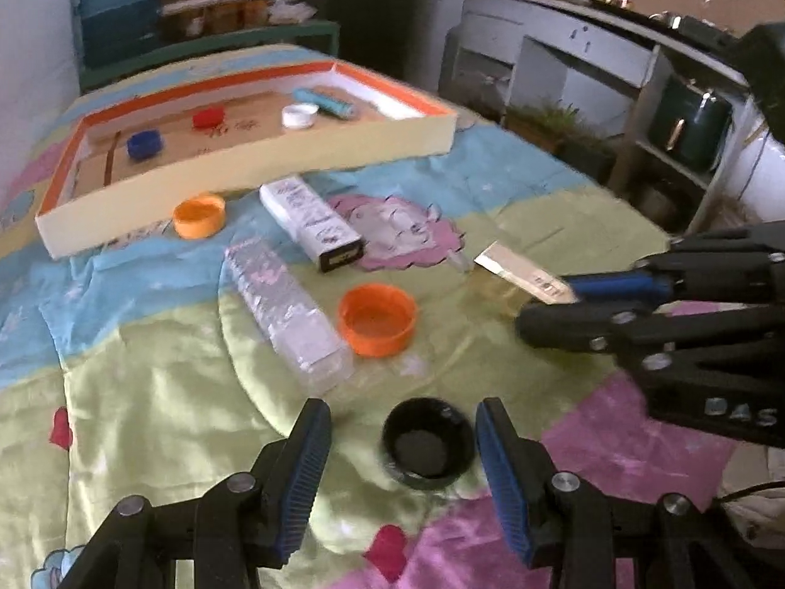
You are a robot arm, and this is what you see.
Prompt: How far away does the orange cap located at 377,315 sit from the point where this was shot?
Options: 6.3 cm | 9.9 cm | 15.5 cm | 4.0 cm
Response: 15.5 cm

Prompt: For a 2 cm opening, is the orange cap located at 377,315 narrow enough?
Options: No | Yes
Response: No

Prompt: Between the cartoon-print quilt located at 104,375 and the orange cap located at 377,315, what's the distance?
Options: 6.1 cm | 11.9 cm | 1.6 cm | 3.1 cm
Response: 11.9 cm

